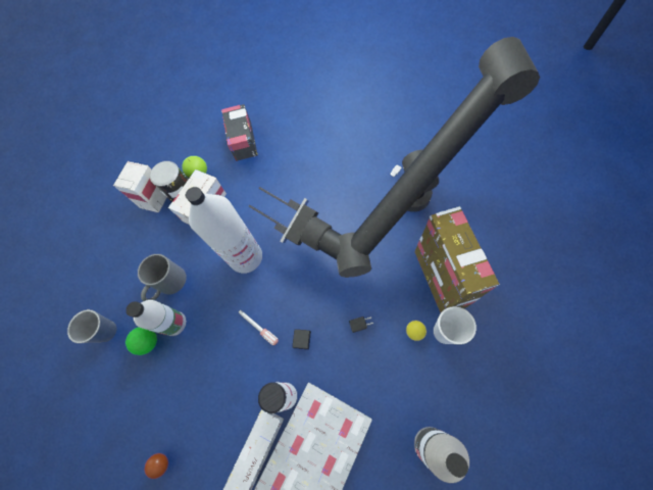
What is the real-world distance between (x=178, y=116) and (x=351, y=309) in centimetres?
82.0

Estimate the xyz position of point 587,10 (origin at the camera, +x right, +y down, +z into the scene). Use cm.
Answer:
(86.4, -77.6, 113.0)

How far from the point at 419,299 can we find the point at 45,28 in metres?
1.697

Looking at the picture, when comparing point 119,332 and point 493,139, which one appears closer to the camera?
point 119,332

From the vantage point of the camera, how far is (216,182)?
89.5 centimetres

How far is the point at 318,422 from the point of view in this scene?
69.9cm

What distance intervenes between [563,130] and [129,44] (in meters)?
1.468

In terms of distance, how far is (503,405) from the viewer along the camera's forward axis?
0.706 meters

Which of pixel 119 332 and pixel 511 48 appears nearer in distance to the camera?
pixel 511 48

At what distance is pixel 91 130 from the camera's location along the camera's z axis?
1089mm

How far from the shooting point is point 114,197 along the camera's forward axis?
98.1cm

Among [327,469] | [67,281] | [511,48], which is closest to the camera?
[511,48]

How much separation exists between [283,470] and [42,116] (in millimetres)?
1301

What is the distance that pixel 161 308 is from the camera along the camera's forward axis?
0.724 m

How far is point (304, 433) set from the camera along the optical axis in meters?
0.693

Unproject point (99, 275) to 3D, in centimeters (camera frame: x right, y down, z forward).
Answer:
(-59.3, 7.9, 89.0)

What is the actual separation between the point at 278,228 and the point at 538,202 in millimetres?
667

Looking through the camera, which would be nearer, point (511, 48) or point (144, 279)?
point (511, 48)

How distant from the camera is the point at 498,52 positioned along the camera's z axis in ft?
1.793

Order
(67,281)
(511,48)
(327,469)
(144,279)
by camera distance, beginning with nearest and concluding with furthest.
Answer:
(511,48) < (327,469) < (144,279) < (67,281)

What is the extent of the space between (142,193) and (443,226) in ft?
2.413

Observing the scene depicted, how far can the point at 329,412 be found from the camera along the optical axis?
704 millimetres

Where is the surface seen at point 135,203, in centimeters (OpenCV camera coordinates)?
(-52.5, -11.4, 93.6)
